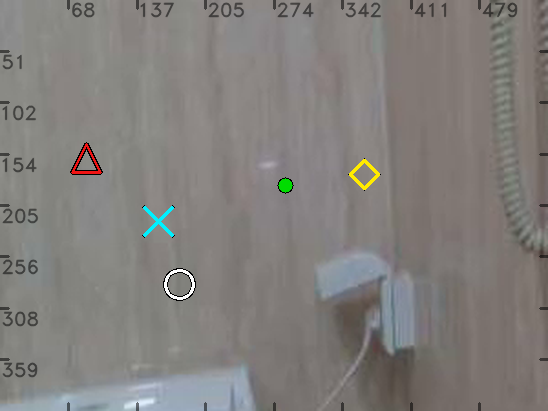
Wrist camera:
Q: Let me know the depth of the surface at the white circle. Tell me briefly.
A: 104.2 cm.
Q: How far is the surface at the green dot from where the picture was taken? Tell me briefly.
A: Around 105.3 cm.
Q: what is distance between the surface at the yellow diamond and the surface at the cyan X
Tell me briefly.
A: Roughly 36.2 cm.
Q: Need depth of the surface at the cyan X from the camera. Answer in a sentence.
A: The depth is 105.0 cm.
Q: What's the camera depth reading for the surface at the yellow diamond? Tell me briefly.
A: Estimated at 105.4 cm.
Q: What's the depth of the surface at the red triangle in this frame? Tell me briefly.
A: 106.0 cm from the camera.
